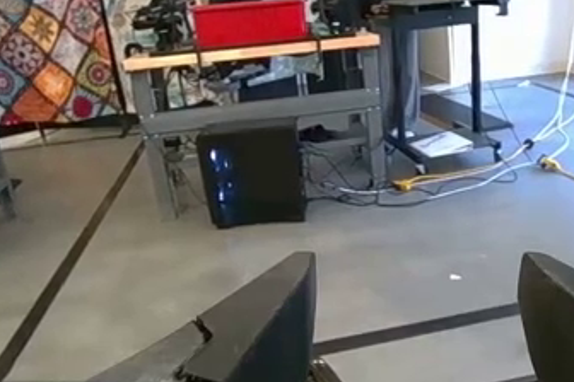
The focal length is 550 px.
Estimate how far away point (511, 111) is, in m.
4.34
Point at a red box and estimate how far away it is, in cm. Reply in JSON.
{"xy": [236, 24], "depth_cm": 264.6}
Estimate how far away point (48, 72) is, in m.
4.75
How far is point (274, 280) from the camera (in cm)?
9.0
